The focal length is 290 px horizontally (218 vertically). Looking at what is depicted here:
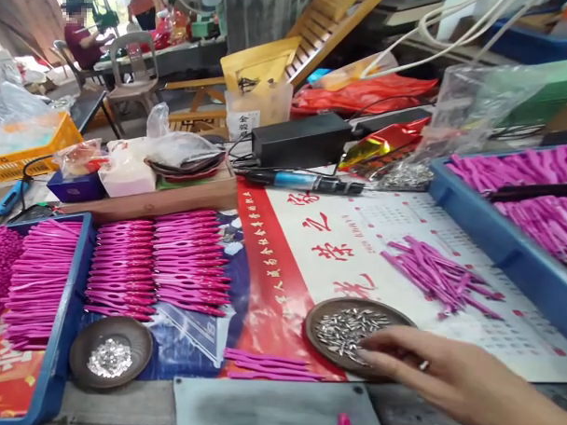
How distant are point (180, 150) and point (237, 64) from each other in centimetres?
41.0

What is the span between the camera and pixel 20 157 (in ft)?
2.246

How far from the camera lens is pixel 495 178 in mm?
556

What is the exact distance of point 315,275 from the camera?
1.578 ft

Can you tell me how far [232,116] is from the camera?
819 millimetres

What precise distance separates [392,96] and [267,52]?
312 mm

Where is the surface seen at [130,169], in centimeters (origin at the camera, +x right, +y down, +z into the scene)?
(-24.2, -10.2, 45.1)

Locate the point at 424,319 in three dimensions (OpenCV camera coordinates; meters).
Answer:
(0.156, 0.173, 0.443)

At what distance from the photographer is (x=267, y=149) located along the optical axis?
65.6 cm

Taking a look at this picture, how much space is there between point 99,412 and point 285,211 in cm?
49.7

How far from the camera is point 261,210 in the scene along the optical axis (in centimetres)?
59.9

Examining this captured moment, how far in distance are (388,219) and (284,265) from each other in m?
0.206

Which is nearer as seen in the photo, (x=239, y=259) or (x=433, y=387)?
(x=433, y=387)

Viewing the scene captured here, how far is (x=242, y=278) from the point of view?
46.0cm

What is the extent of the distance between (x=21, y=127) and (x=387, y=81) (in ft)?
3.498

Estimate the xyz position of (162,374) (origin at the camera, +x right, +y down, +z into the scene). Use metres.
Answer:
(-0.135, 0.268, 0.322)

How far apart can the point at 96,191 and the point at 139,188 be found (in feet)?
0.262

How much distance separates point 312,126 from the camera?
0.683 m

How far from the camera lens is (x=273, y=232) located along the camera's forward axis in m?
0.550
